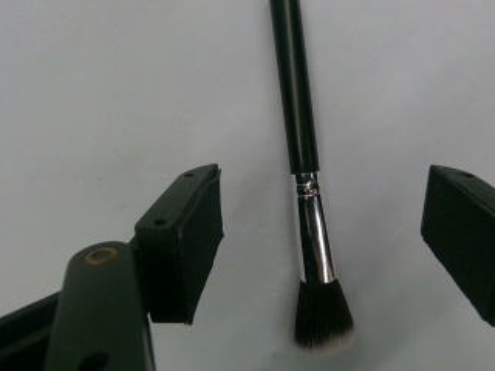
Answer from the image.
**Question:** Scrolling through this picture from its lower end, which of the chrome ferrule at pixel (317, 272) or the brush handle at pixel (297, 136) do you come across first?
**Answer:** the chrome ferrule

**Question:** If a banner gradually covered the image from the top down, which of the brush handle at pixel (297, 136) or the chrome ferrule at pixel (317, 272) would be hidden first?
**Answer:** the brush handle

